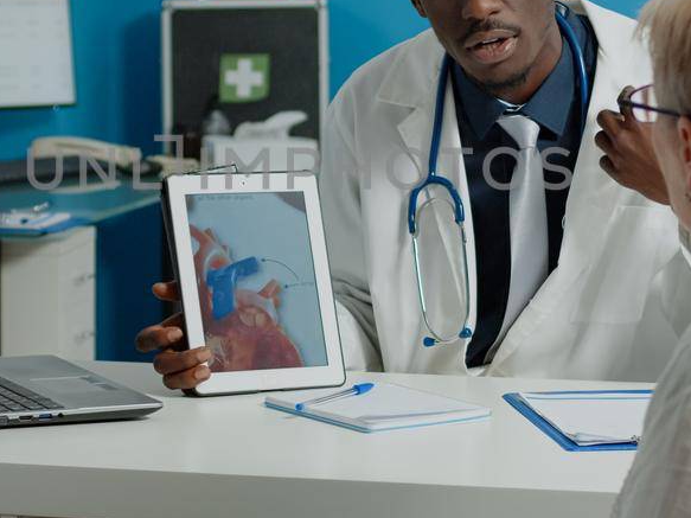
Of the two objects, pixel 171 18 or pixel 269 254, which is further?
pixel 171 18

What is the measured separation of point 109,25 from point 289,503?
120 inches

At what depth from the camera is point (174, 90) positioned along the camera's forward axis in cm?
411

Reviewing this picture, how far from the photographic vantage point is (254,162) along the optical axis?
379 cm

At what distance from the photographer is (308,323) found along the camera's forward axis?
175cm

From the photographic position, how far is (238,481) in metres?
1.39

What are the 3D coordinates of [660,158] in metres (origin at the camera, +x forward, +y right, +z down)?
(1.18, 0.22, -0.07)

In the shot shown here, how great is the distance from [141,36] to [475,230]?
238 cm

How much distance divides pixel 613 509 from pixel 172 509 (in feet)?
1.27

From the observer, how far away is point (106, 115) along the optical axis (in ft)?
14.1

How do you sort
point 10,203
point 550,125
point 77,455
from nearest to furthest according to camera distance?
point 77,455, point 550,125, point 10,203

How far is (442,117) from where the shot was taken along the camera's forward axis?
2.12 metres

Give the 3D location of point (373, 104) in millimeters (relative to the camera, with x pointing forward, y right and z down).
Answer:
(2162, 37, -198)

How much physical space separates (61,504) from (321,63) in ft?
8.92

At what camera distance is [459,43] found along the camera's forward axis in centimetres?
202

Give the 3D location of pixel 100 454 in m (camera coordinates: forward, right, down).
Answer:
(1.46, -0.21, 0.17)

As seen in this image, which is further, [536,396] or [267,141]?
[267,141]

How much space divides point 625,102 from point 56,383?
0.70 meters

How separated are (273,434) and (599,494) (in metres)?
0.32

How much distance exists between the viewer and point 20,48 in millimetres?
3825

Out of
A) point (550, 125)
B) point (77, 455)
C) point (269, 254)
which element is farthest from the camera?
point (550, 125)

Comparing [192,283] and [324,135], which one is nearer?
[192,283]

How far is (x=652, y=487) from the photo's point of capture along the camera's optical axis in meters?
1.01
